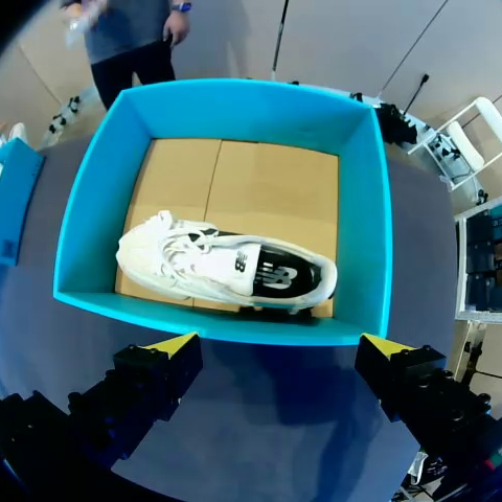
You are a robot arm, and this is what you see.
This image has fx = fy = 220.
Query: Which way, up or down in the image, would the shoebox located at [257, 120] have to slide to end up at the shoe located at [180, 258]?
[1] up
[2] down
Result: 2
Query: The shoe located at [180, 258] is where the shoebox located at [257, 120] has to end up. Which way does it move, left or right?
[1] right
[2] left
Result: 2
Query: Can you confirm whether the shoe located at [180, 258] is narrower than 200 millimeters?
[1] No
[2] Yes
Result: 2
